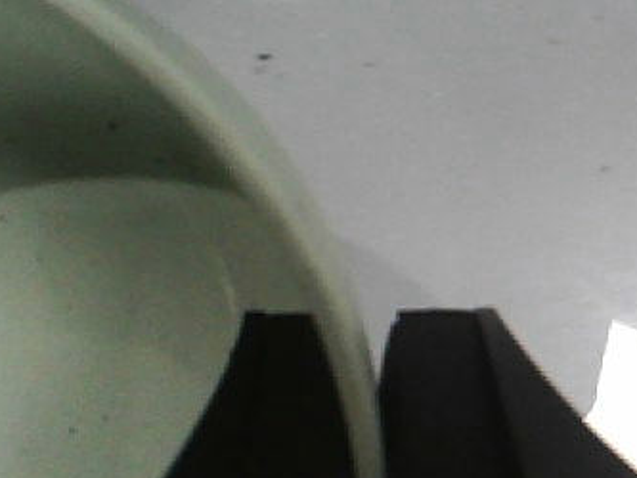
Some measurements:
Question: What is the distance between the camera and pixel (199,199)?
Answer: 16.0 centimeters

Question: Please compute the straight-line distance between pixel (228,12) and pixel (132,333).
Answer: 7.2 centimeters

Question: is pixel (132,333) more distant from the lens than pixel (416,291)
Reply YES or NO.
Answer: NO

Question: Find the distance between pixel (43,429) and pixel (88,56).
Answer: 6.4 centimeters

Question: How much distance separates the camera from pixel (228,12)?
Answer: 19.6 centimeters

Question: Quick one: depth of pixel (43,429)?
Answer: 16.6 centimeters

